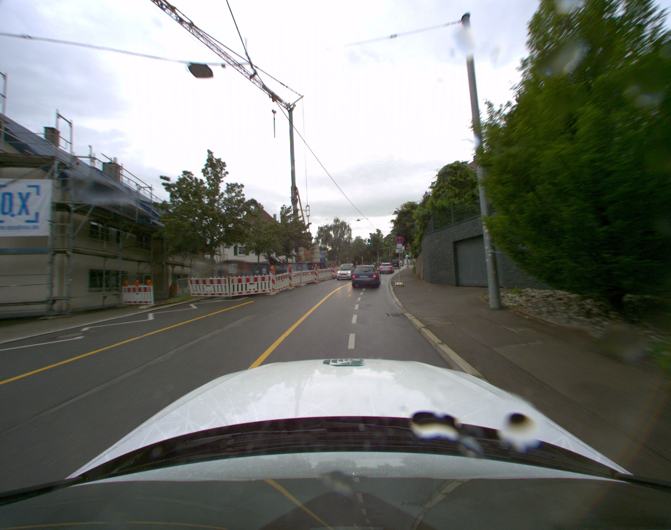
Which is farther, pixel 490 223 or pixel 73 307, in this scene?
pixel 73 307

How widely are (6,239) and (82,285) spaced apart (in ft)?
10.8

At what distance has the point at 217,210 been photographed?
48.2 ft

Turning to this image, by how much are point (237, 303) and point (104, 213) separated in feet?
27.6

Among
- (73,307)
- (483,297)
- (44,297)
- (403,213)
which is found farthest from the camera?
(403,213)

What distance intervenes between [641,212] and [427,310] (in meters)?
4.67

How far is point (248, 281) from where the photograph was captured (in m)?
12.8

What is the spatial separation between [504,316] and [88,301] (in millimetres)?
18996

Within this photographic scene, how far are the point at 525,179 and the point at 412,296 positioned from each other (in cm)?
642

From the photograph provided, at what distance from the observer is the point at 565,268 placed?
15.6 ft

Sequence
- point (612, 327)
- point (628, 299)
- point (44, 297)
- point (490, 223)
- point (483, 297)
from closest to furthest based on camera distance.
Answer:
point (612, 327), point (628, 299), point (490, 223), point (483, 297), point (44, 297)

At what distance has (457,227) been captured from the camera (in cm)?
1264

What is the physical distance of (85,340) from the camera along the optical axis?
5537 mm

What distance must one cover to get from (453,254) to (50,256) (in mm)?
18075

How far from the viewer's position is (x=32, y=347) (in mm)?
5114

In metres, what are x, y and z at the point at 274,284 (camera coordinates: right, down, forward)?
(-3.60, 1.14, 13.81)

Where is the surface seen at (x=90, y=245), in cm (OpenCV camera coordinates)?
(-1366, -95, 1373)

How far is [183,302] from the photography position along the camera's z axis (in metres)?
11.6

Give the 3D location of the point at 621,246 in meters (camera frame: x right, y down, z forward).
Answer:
(4.92, -0.30, 4.40)

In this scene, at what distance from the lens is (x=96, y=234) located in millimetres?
14180

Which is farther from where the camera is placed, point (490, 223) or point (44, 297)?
point (44, 297)

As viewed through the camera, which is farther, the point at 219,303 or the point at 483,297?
the point at 219,303

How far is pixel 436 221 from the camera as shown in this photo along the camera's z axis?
1740cm
